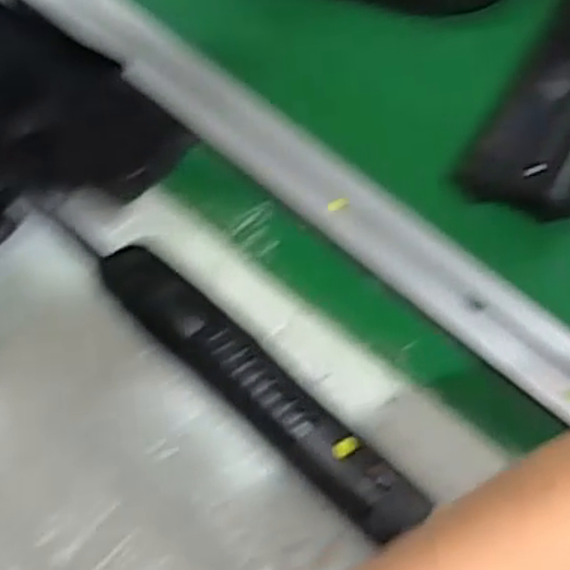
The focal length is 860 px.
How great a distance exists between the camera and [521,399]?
1.408 ft

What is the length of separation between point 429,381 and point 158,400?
0.136 meters

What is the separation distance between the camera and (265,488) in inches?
16.40

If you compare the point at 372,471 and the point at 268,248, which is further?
the point at 268,248

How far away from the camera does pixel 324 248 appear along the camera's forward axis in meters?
0.484

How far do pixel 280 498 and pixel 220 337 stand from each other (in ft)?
0.265

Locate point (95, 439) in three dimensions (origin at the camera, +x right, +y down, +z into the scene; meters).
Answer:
(-0.092, 0.075, 0.434)

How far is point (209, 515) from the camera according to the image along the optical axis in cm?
41.3

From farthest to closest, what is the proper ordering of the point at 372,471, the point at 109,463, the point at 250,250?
the point at 250,250 → the point at 109,463 → the point at 372,471

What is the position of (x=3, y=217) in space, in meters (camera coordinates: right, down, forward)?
(-0.159, -0.039, 0.497)

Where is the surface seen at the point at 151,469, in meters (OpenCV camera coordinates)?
(-0.063, 0.088, 0.425)

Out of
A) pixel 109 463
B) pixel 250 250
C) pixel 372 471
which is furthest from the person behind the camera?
pixel 250 250

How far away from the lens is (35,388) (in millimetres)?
447

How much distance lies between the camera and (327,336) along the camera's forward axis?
451 millimetres

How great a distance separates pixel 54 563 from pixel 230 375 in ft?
0.375

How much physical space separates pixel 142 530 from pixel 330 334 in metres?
0.131

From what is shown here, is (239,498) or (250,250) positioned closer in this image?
(239,498)

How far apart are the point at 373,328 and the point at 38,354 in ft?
0.571

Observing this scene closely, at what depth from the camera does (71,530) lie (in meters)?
0.415

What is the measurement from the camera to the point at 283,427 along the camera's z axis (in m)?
0.400

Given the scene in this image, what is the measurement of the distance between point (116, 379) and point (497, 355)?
7.70 inches

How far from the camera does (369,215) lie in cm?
49.7
